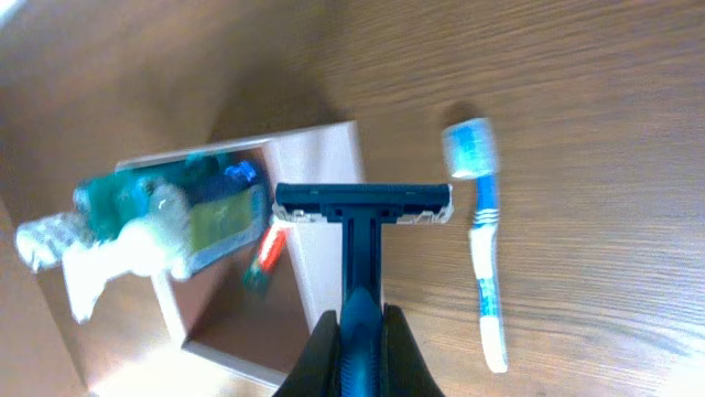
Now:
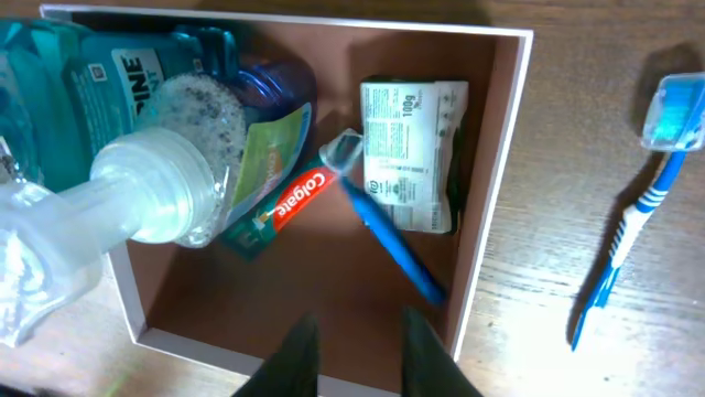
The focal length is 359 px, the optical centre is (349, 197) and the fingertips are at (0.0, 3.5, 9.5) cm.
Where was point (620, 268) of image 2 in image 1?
[492, 280]
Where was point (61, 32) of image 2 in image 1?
[117, 176]
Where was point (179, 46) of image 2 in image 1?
[183, 167]
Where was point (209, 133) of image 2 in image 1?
[170, 213]
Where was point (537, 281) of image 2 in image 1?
[443, 297]
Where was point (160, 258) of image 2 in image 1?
[196, 293]
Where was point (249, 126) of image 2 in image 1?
[193, 206]
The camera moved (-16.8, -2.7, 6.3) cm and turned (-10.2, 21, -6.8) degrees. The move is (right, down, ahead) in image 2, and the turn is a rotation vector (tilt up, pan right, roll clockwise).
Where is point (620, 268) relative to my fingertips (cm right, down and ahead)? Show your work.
In image 1: (492, 280)
Lens distortion: small
With the camera's turn undone = (492, 280) rotated by (10.2, -21, 6.8) degrees = (346, 218)
Shift in x = 346 − 620 = -274 px
Pixels from centre = 346 − 349 = -3 px
Depth = (focal length × move right − pixels from centre × move ahead) ÷ shift = (359 × (-16.8) − (-3) × 6.3) ÷ (-274) = (-6031.2 − (-18.9)) ÷ (-274) = -6012.3 ÷ (-274) = 21.9 cm
Right of the camera ≈ 16.8 cm
Down from the camera ≈ 4.4 cm
From the fingertips = (right, down, depth) − fingertips = (16.8, 4.4, 21.9) − (0.0, 3.5, 9.5) = (16.8, 0.9, 12.4) cm
Between the fingers? no
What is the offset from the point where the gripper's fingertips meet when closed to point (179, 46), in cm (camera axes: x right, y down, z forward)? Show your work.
In image 1: (183, 167)
Lens distortion: small
With the camera's turn undone = (183, 167) rotated by (10.2, -21, 6.8) degrees = (-22, 44)
Shift in x = -22 − 179 = -201 px
Pixels from centre = -22 − 349 = -371 px
Depth = (focal length × move right − pixels from centre × move ahead) ÷ shift = (359 × (-16.8) − (-371) × 6.3) ÷ (-201) = (-6031.2 − (-2337.3)) ÷ (-201) = -3693.9 ÷ (-201) = 18.4 cm
Right of the camera = (x − centre x) × depth ÷ focal length = (179 − 349) × 18.4 ÷ 359 = -8.7 cm
Down from the camera = (y − centre y) × depth ÷ focal length = (46 − 197) × 18.4 ÷ 359 = -7.7 cm
From the fingertips = (right, down, depth) − fingertips = (-8.7, -7.7, 18.4) − (0.0, 3.5, 9.5) = (-8.7, -11.2, 8.9) cm
Between the fingers? no
